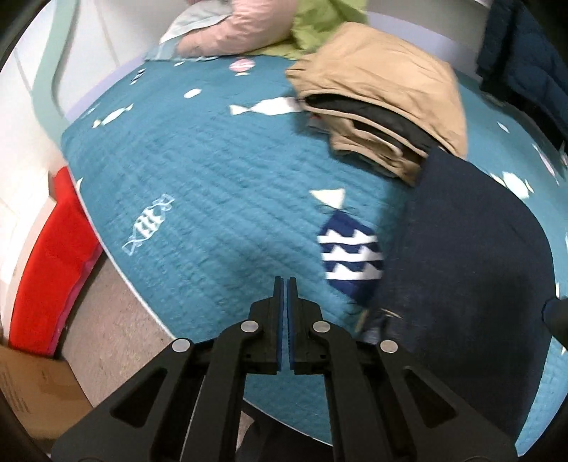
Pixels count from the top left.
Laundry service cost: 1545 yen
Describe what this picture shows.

A black gripper reaches over a blue bed with white fish designs, where folded tan and dark cloth items are lying near some pillows.

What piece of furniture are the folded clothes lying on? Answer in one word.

Bed

Distance from the bed seen at 199,185 to the point seen at 383,103? Answer in a sentence.

A straight line from the point seen at 383,103 to the bed seen at 199,185 would be 252 mm long.

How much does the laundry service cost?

1545 yen

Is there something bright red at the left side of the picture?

Yes, there is a bright red item at the left side.

What depth does the camera see the point seen at 383,103 at? Answer in a sentence.

The depth of the point seen at 383,103 is 203 mm.

How far is the bed seen at 199,185 from me, looking through this camera? Answer in a sentence.

From where the picture was taken, the bed seen at 199,185 is about 271 mm away.

